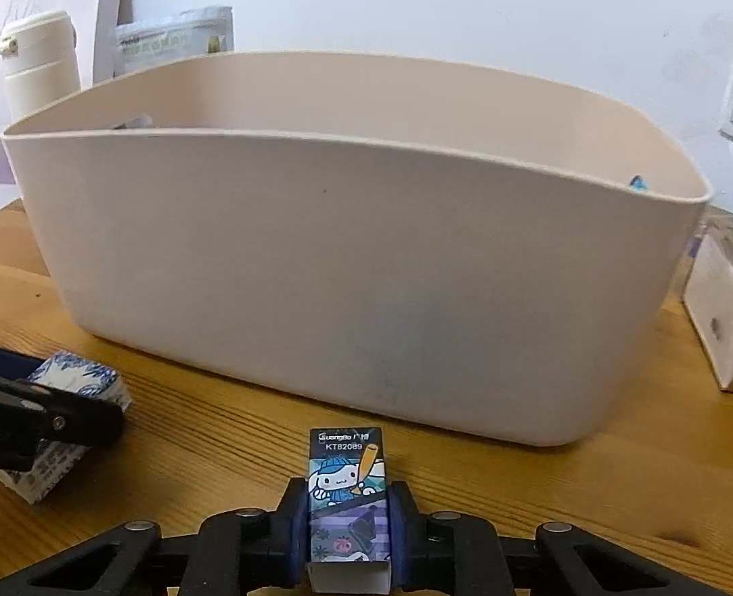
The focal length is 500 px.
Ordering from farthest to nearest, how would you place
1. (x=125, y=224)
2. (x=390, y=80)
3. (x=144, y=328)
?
(x=390, y=80) → (x=144, y=328) → (x=125, y=224)

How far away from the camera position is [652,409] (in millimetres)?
211

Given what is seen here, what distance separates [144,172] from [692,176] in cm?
18.4

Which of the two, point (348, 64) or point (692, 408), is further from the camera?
point (348, 64)

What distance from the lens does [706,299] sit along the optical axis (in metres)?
0.260

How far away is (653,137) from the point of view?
0.207 m

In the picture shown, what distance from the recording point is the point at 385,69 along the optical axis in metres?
0.296

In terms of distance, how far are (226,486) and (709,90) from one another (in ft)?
1.916

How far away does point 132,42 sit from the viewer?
1.245 ft

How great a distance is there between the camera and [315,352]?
17.7 centimetres

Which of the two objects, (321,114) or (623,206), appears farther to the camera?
(321,114)

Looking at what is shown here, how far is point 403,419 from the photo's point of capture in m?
0.190

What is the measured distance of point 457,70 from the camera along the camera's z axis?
0.284 meters

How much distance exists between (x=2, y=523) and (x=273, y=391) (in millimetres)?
129

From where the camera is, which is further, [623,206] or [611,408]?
[611,408]

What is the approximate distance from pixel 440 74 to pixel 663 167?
15.1 centimetres

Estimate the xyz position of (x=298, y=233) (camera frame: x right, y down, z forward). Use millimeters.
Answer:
(-19, -19, 146)

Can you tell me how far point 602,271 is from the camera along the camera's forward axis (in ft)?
0.421

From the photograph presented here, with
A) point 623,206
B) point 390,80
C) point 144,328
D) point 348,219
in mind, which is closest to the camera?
point 623,206

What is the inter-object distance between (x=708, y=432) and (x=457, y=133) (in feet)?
0.727

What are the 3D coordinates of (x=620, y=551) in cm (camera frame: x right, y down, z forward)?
(4.6, 4.3, 7.4)

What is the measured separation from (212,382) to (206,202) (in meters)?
0.096

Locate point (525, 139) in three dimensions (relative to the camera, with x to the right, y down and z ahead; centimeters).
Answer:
(9.7, -9.9, 29.0)
